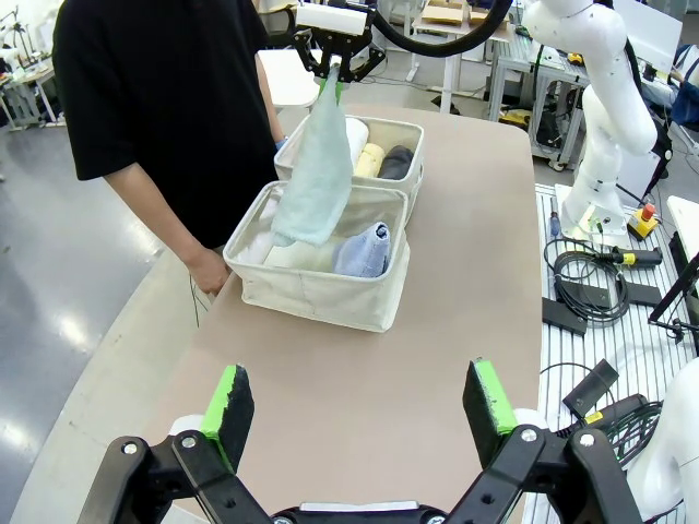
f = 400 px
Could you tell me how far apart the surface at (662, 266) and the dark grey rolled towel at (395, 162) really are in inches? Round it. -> roughly 33 in
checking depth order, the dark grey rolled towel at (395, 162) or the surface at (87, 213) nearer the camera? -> the dark grey rolled towel at (395, 162)
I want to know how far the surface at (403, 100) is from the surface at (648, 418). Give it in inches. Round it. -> roughly 141 in
